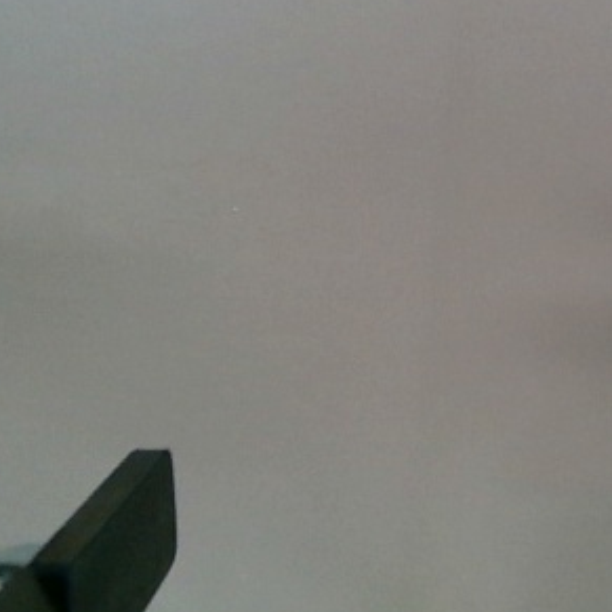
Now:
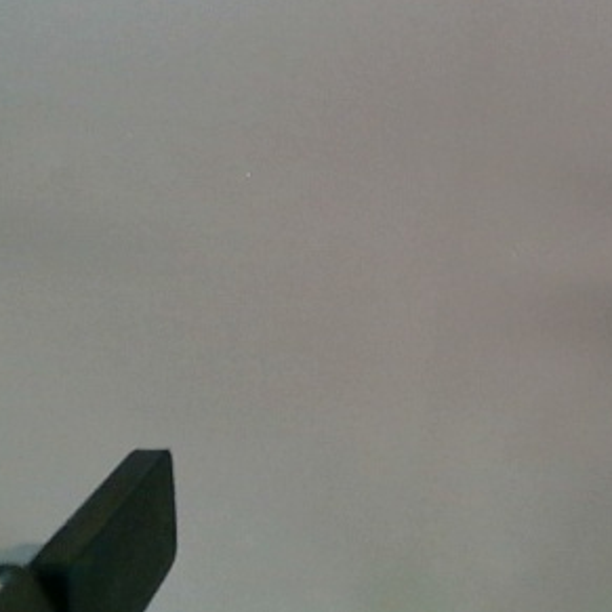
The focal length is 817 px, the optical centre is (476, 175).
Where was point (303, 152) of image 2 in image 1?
[289, 185]
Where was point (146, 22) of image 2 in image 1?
[133, 60]
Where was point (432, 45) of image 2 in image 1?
[413, 77]
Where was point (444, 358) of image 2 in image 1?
[433, 386]
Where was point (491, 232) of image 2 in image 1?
[475, 260]
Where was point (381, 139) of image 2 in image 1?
[365, 171]
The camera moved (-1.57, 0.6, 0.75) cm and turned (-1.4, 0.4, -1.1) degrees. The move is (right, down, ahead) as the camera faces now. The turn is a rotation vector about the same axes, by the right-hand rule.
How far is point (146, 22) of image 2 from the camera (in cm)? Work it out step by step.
In image 1: (133, 60)
Lens distortion: small
With the camera's turn undone = (133, 60) rotated by (1.4, -0.4, 1.1) degrees = (127, 33)
Disparity in x = 127 - 146 = -19 px
Pixels from centre = 127 - 476 = -349 px
Depth = (focal length × move right - pixels from centre × move ahead) / disparity = (817 × (-1.57) - (-349) × 0.75) / (-19) = (-1282.69 - (-261.75)) / (-19) = -1020.94 / (-19) = 53.7 cm
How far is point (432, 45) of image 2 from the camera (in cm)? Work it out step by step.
In image 1: (413, 77)
Lens distortion: small
With the camera's turn undone = (413, 77) rotated by (1.4, -0.4, 1.1) degrees = (409, 55)
Disparity in x = 409 - 432 = -23 px
Pixels from centre = 409 - 476 = -67 px
Depth = (focal length × move right - pixels from centre × move ahead) / disparity = (817 × (-1.57) - (-67) × 0.75) / (-23) = (-1282.69 - (-50.25)) / (-23) = -1232.44 / (-23) = 53.6 cm
